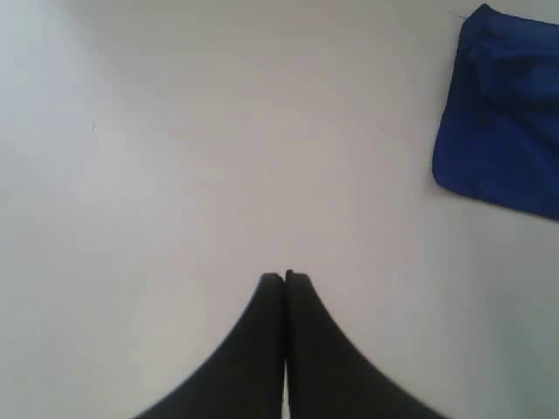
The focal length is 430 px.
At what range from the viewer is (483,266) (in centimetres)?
42.6

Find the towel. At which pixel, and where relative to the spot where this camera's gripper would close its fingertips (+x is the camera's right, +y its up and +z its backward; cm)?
[507, 131], offset (25.6, 9.8, -36.8)

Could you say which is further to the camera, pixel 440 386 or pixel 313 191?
pixel 313 191

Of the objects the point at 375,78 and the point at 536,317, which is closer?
the point at 536,317

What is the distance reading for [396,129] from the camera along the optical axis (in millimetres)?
517

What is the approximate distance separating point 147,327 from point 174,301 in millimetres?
34

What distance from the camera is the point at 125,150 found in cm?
52.6

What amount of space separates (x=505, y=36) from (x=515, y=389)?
424 millimetres

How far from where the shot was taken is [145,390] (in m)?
0.38

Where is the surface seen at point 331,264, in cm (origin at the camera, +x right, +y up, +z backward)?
(5.4, -7.5, -43.5)

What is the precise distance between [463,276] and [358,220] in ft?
0.37

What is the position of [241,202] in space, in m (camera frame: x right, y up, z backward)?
(-0.041, -0.014, -0.479)

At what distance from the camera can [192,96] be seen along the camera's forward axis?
1.863 ft

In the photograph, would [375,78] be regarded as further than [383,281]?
Yes

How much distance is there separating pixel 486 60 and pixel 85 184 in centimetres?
50.3

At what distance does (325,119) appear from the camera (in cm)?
53.4

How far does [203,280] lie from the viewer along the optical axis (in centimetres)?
43.5

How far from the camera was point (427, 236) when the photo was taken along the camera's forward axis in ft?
1.46
